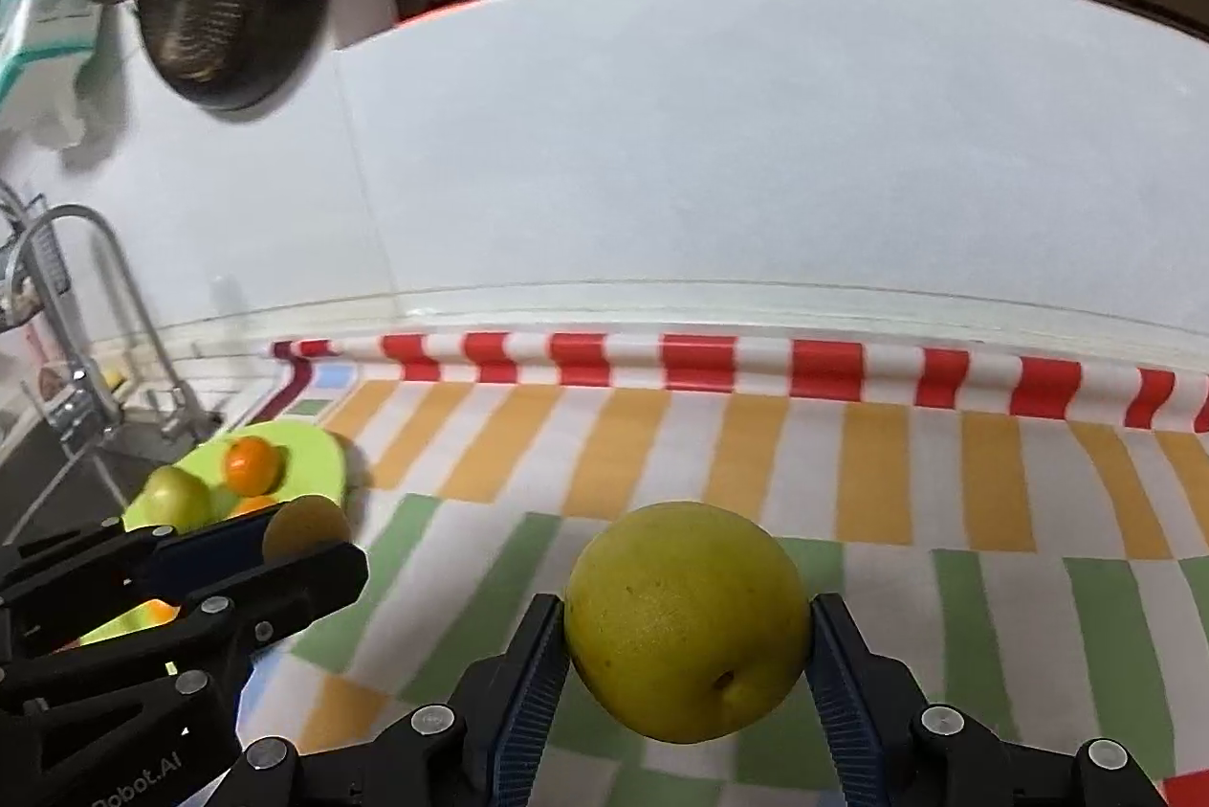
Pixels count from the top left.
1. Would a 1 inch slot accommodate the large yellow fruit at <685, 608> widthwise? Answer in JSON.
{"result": false}
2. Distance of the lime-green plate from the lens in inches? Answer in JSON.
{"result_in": 12.4}
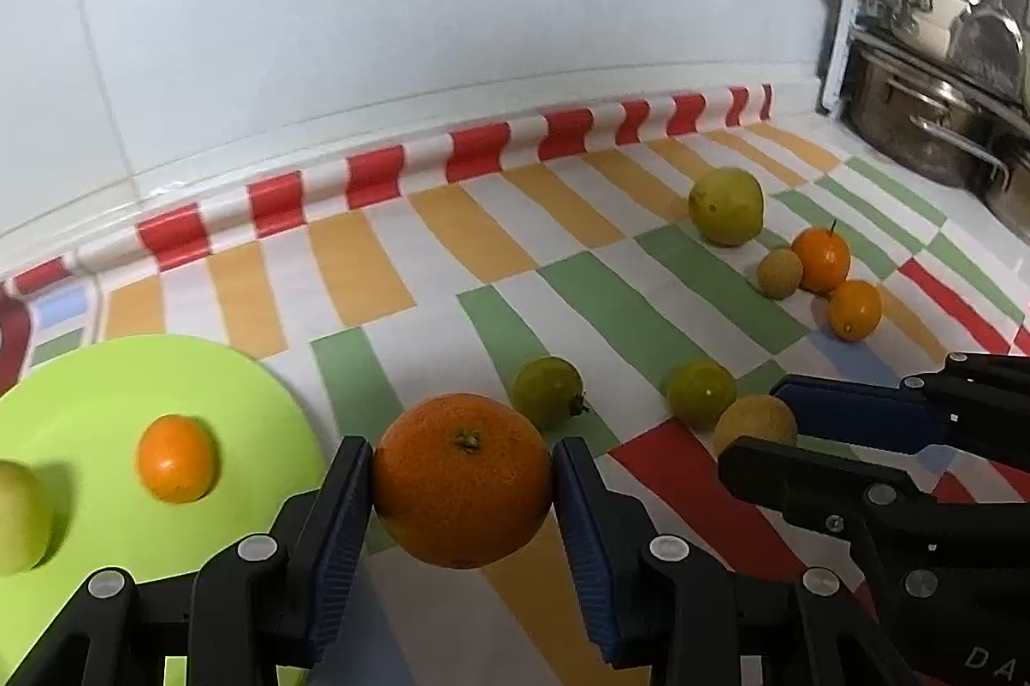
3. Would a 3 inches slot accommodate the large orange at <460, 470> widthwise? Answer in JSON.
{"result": true}
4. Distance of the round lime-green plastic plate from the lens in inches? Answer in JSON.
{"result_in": 8.0}
